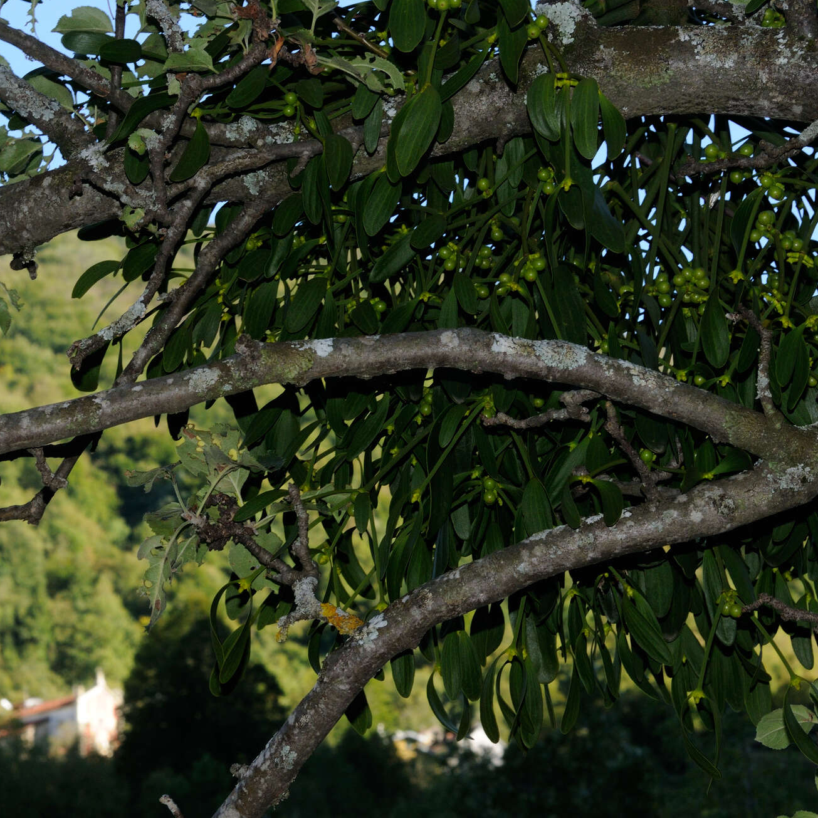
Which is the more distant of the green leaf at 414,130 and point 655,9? point 655,9
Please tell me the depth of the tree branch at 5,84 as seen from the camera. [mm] 1137 mm
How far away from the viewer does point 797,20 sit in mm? 1039 mm
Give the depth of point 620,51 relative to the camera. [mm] 1048 mm
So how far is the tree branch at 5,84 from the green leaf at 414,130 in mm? 329 mm
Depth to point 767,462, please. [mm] 997 mm
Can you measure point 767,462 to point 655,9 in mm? 374 mm
